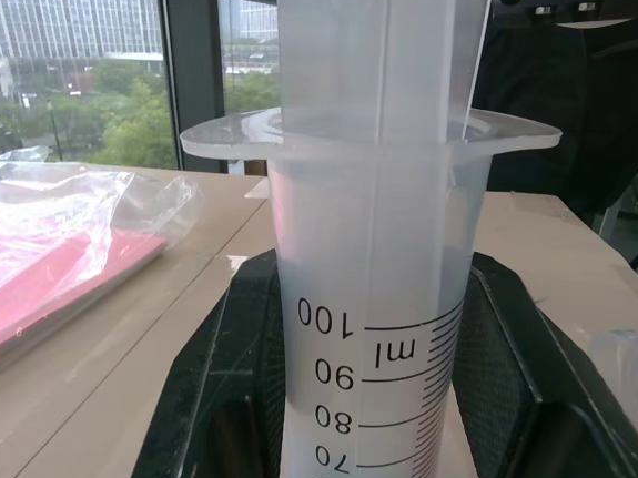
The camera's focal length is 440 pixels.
How far is the syringe at pixel (370,302) from where the picture was taken in mm? Answer: ~68 mm
How far would I have to move to get from the syringe at pixel (370,302) to point (270,162) in a straight line in mm? Answer: ~28 mm
I want to know how far point (607,394) is from the camera. I need it in mm. Answer: ~60 mm
Estimate depth: point (270,162). I need it in mm. Answer: ~72 mm
Please tell me the depth of point (475,199) as seen from the camera. I need it in mm. Answer: ~69 mm
farther from camera: point (30,204) or point (29,312)? Answer: Point (30,204)
